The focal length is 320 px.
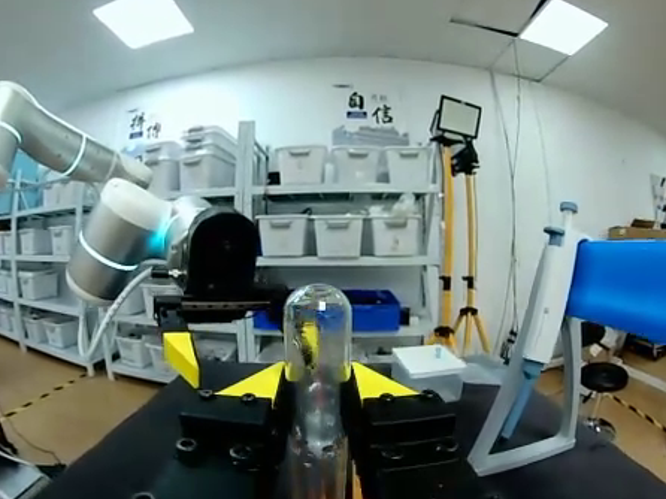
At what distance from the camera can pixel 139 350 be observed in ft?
6.13

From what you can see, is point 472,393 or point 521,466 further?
point 472,393

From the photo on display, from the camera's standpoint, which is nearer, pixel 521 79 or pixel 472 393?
pixel 472 393

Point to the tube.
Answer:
(317, 327)

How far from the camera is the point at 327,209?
220.7 cm

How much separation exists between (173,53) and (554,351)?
415.5cm

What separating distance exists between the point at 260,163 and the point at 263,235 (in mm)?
655

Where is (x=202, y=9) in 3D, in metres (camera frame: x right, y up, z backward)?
(-0.879, 1.661, -1.566)

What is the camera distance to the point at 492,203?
90.07 inches

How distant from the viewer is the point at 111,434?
30.5 cm

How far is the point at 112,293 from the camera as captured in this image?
1.175 ft

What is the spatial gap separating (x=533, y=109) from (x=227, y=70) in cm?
282.9

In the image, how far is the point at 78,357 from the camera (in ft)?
6.08

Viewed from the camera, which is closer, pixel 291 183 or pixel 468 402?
pixel 468 402

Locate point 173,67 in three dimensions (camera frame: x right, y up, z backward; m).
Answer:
(-1.416, 1.647, -2.235)

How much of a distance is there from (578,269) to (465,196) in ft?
7.32

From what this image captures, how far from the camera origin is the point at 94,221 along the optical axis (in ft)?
1.07

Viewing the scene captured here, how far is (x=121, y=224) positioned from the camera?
0.34 metres
